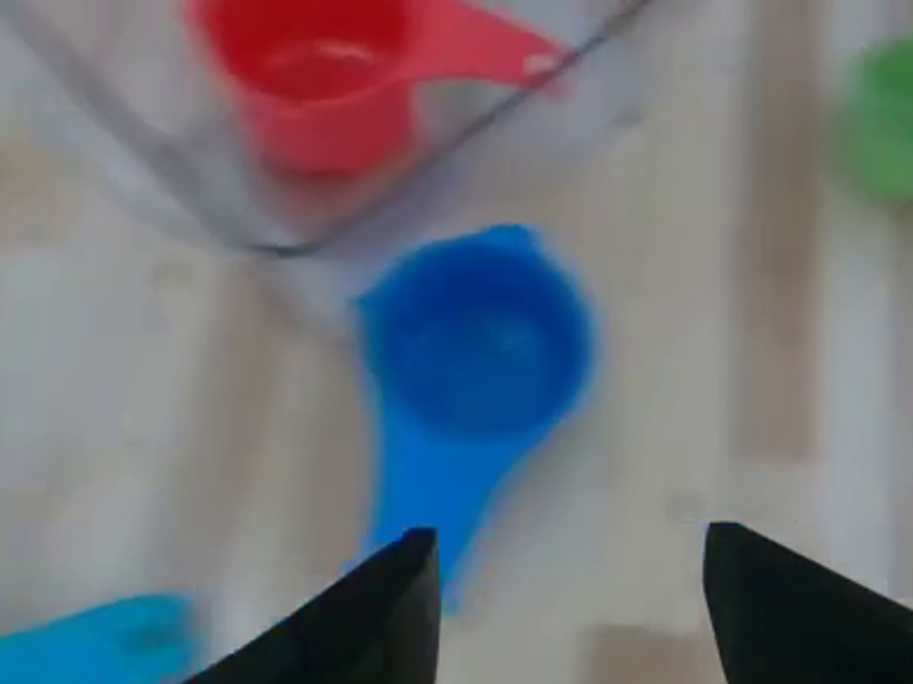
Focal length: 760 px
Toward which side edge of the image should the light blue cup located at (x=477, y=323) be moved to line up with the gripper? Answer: right
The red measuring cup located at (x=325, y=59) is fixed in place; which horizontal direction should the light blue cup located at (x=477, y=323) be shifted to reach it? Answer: left
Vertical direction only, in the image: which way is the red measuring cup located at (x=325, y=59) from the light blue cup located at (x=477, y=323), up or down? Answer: up
